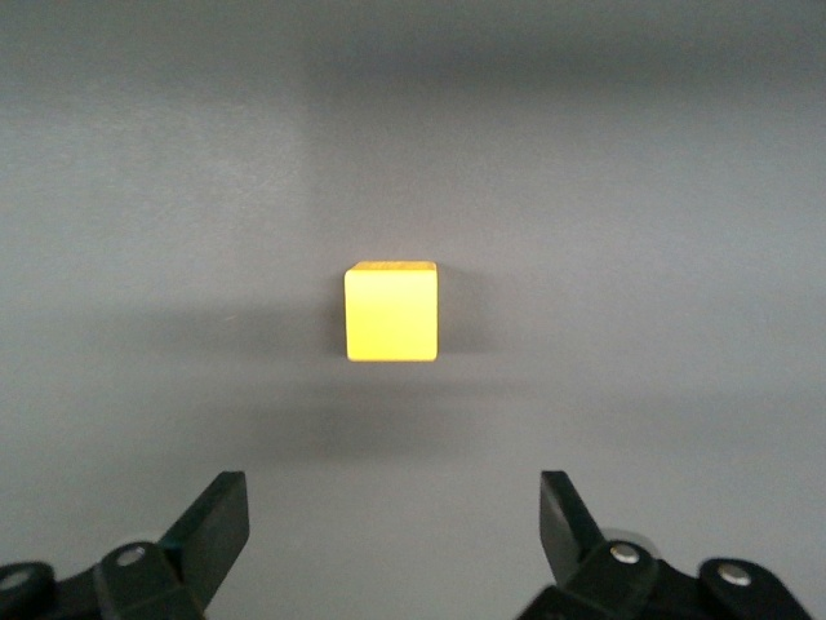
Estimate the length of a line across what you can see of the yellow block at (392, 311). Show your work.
Physical span ≈ 4.8 cm
Endpoints: (346, 311), (436, 311)
Span in pixels = 436 - 346 = 90 px
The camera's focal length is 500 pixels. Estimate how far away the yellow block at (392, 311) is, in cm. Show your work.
Depth = focal length × physical span / span in pixels = 500 × 4.8 / 90 = 26.7 cm
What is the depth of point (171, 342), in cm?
32.6
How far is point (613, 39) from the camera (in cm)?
28.7
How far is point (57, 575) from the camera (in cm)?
36.0
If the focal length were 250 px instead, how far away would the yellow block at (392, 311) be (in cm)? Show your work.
Depth = focal length × physical span / span in pixels = 250 × 4.8 / 90 = 13.3 cm
